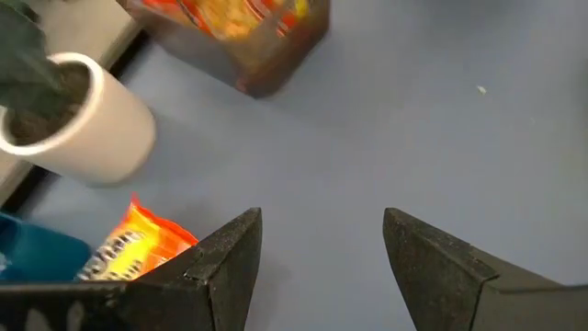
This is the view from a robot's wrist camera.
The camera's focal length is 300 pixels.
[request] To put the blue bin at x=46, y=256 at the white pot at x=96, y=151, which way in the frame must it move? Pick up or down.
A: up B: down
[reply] A
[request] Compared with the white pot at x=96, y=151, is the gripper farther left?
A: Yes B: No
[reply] B
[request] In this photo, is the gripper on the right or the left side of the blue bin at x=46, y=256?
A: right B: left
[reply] A
